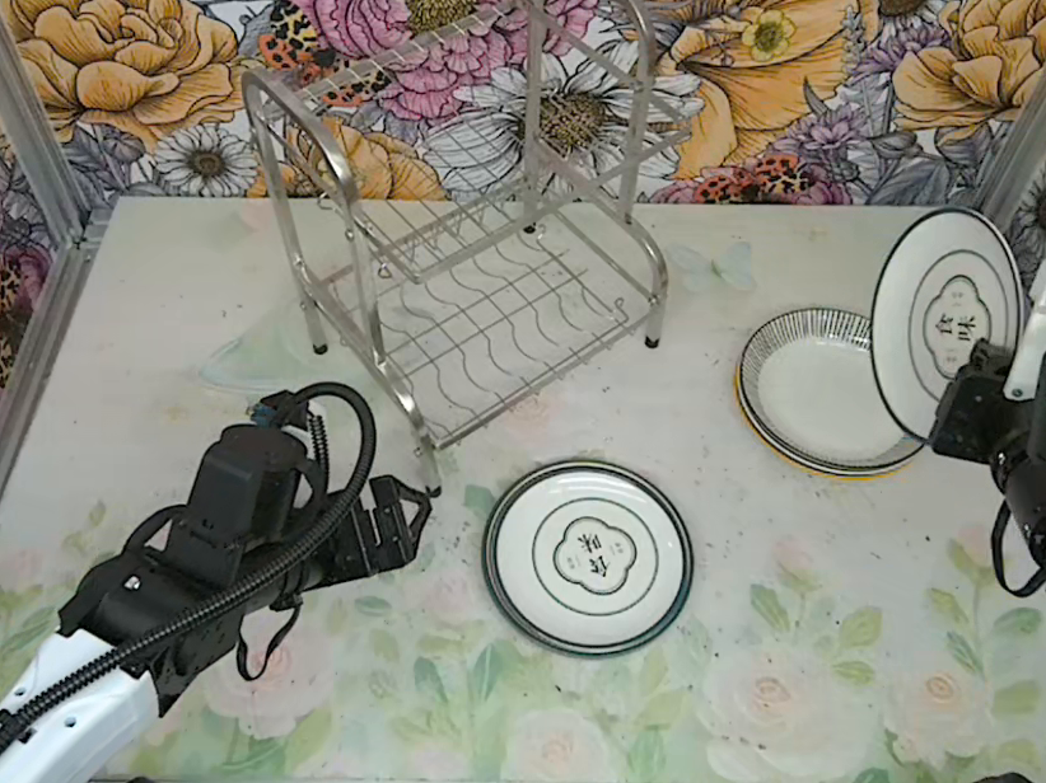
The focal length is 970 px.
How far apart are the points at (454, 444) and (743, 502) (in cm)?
30.2
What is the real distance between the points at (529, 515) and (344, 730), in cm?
25.3
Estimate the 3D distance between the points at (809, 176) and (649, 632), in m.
0.66
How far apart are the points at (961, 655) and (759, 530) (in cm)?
20.5
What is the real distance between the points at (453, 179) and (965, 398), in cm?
74.9
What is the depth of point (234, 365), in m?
1.09
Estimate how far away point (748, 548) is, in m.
0.95
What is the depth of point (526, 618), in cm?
85.7
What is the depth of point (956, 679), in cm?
86.5
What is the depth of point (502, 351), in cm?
103.8
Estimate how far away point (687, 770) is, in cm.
82.2
